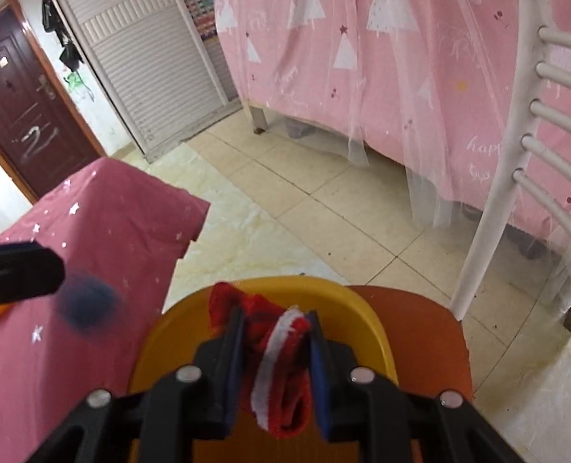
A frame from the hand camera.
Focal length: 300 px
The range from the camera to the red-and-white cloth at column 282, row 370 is 3.9 inches.
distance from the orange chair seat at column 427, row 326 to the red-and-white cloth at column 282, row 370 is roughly 13.9 inches
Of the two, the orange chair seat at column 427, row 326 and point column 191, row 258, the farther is point column 191, row 258.
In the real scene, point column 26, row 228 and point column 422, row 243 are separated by 42.8 inches, point to point.
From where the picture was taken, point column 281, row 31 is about 42.2 inches away.
